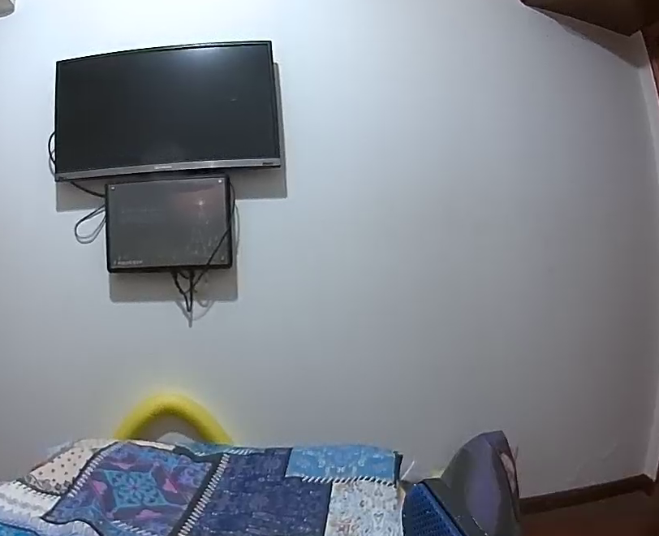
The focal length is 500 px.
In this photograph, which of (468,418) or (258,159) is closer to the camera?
(258,159)

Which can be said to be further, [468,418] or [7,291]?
[468,418]

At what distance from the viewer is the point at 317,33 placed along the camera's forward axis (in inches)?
64.31

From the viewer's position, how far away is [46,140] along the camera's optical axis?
147.1 cm

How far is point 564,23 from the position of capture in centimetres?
182.9

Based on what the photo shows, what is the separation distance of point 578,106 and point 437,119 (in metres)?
0.69

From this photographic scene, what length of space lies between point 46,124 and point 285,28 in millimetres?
884

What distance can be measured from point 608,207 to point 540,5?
0.85 metres

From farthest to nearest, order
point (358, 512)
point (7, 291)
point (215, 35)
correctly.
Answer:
point (215, 35), point (7, 291), point (358, 512)

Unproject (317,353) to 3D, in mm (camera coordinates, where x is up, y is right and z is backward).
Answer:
(-273, -36, -1608)

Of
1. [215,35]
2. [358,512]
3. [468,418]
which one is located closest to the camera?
[358,512]

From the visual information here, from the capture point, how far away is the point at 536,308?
1.75 metres

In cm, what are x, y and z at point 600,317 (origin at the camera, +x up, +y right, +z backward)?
(-14.8, 111.0, -181.3)

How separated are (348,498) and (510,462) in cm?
103.0

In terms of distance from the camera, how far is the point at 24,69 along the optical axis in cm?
145.9

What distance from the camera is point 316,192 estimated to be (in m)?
1.62

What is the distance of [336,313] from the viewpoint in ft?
5.31

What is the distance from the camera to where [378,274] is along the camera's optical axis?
164.6cm

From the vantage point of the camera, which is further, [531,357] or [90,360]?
[531,357]

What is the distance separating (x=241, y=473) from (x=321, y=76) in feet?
4.29

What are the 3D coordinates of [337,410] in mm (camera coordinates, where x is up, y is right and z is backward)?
(-463, 35, -1618)

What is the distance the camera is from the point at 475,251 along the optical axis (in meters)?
1.71

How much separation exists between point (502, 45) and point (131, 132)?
1.42 meters
